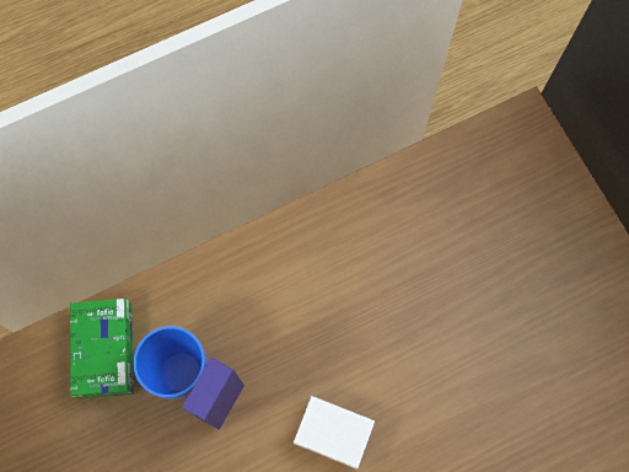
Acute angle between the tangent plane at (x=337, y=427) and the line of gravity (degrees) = 90°
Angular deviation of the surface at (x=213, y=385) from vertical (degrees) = 90°
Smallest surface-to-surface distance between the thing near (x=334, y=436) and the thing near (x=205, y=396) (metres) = 0.087 meters
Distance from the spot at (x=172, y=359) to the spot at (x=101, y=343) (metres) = 0.093 meters
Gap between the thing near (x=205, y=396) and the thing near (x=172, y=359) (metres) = 0.008 meters
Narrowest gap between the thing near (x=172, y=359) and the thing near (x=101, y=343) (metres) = 0.025 meters
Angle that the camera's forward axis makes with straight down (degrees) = 16°
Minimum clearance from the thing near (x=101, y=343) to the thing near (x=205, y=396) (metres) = 0.091 meters
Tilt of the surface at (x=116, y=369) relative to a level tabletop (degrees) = 0°
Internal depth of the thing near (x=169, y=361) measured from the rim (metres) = 0.096 meters
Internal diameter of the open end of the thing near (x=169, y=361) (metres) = 0.078 meters
